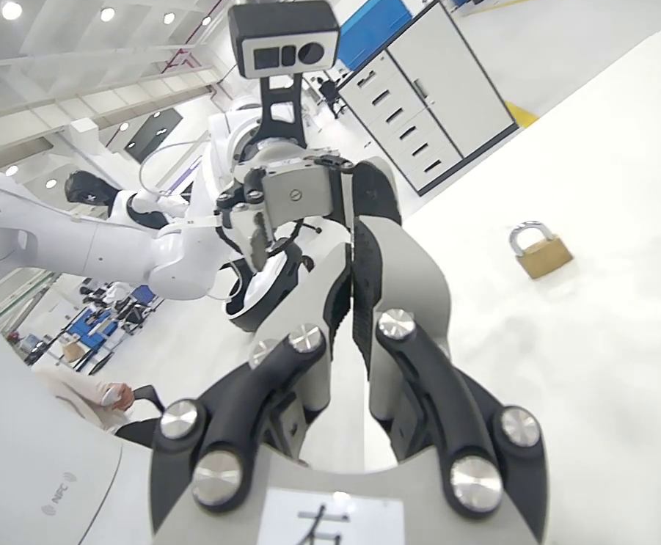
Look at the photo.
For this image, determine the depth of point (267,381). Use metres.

0.09

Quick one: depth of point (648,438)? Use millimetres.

206

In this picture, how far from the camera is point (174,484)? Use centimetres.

8

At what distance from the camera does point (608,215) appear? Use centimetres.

32

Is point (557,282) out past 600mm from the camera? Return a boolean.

false

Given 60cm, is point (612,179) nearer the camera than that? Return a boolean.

true

